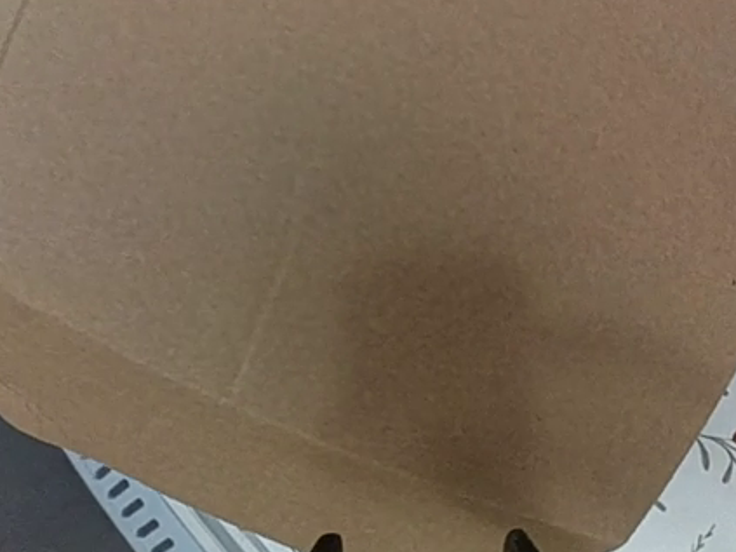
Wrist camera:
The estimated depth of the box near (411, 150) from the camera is 100 millimetres.
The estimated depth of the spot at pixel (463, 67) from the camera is 96 millimetres.
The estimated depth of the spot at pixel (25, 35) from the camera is 97 millimetres.
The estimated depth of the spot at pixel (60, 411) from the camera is 115 millimetres.
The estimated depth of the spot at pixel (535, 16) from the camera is 94 millimetres.
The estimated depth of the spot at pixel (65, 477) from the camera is 261 millimetres.
